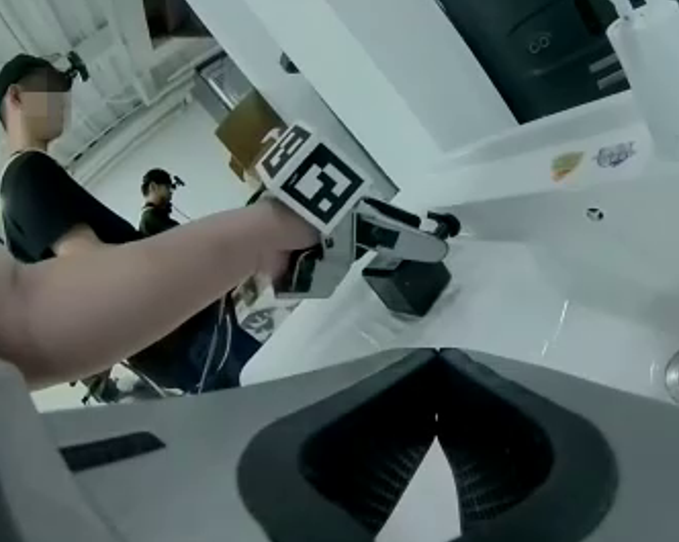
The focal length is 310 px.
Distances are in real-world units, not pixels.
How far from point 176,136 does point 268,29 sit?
3.29m

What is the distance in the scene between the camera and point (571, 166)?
233 mm

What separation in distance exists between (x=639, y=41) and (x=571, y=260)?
0.741 feet

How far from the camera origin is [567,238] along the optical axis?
26.0cm

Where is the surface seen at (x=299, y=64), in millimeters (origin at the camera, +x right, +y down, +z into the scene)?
(-107, -419, 571)

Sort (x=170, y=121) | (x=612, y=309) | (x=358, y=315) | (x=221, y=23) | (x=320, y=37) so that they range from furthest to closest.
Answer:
(x=170, y=121) → (x=221, y=23) → (x=320, y=37) → (x=358, y=315) → (x=612, y=309)

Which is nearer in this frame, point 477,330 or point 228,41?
point 477,330

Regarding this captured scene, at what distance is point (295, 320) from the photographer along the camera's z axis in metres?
0.49

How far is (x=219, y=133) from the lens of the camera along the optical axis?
136.3cm

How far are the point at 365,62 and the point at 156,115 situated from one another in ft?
11.85

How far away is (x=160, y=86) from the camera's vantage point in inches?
112.84

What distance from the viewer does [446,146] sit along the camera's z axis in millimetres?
488

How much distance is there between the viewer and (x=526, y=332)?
28.2 centimetres

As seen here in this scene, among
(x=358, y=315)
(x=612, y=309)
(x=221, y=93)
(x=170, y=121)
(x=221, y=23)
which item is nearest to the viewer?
(x=612, y=309)

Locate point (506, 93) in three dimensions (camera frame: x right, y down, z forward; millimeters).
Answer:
(363, -400, 549)

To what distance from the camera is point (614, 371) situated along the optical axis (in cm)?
22.7

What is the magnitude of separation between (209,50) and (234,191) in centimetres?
150.9

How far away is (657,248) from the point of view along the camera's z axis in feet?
0.59

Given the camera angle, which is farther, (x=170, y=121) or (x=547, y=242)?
(x=170, y=121)

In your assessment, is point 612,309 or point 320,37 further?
point 320,37

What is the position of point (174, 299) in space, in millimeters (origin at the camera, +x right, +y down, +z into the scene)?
(-137, 27, 265)

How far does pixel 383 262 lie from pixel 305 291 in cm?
8.5

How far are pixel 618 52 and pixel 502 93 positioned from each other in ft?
1.77
